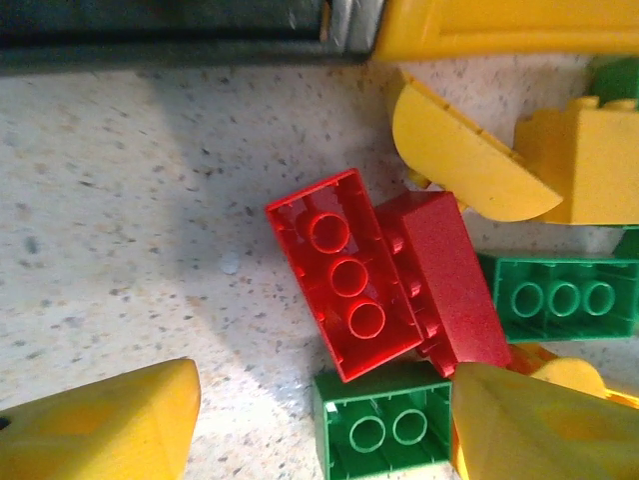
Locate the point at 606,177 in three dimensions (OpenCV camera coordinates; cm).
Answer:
(9.8, -2.1, 13.1)

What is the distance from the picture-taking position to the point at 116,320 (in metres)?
0.135

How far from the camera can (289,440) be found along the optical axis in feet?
0.502

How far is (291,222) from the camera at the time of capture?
0.132m

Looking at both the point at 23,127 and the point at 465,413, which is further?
the point at 23,127

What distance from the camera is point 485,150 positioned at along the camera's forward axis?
118 mm

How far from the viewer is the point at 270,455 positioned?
0.500ft

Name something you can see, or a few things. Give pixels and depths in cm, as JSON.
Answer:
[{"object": "small green brick", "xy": [384, 426], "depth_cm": 14.0}]

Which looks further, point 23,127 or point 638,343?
point 638,343

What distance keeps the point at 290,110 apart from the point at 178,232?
0.058 metres

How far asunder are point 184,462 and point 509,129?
15.9 centimetres

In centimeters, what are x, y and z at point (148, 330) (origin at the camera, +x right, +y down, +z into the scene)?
(-6.1, 3.2, 13.7)

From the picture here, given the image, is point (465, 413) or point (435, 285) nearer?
point (465, 413)

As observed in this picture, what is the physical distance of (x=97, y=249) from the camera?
0.430 feet

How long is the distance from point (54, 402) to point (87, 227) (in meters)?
0.075

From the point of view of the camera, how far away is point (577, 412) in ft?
0.225

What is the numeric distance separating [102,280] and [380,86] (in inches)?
4.76

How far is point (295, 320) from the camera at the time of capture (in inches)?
5.82
